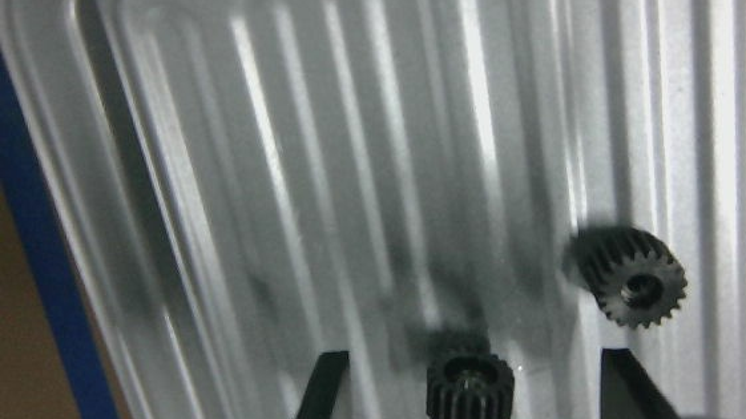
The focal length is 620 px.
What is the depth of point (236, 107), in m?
0.140
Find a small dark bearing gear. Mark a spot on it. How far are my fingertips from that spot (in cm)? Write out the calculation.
Where the fingertips would meet: pixel (473, 379), depth ≈ 16.0 cm
Small dark bearing gear: pixel (471, 383), depth ≈ 15.0 cm
Ahead = object depth - fingertip depth = 15.0 - 16.0 = -1.0 cm
Right of the fingertips ≈ -0.1 cm
Down from the fingertips ≈ -0.3 cm
Straight-line distance = sqrt(ahead^2 + right^2 + down^2) = sqrt((-1.0)^2 + (-0.1)^2 + (-0.3)^2) = 1.0 cm
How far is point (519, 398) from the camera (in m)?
0.166
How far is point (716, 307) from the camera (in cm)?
15.9
